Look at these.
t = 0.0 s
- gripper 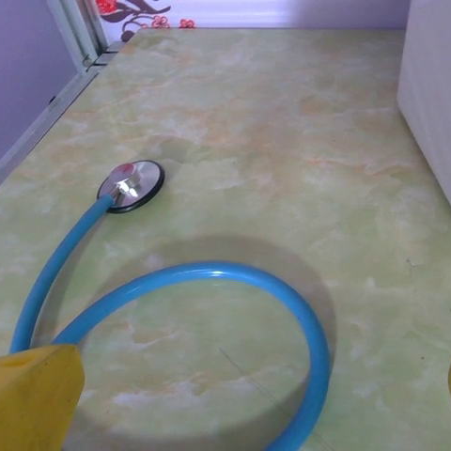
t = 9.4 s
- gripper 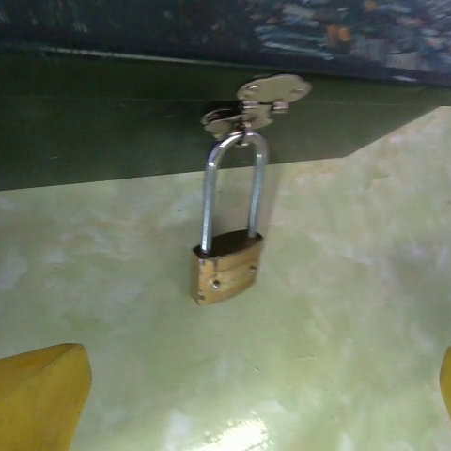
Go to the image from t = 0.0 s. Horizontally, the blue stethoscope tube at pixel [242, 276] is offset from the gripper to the left.
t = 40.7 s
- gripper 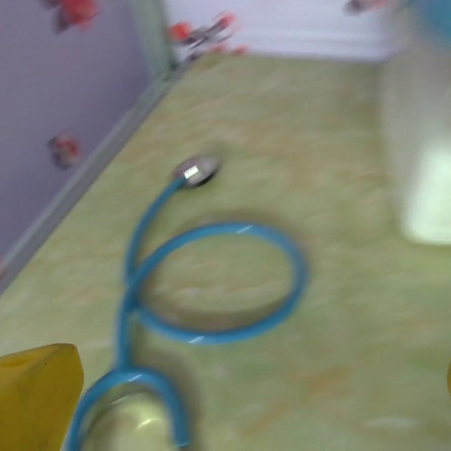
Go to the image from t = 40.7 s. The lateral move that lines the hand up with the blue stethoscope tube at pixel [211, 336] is 3.6cm left.
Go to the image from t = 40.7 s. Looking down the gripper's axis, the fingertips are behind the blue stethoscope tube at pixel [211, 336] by 11.2cm.
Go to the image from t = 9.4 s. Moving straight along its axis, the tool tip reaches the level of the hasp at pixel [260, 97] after 3.9cm.
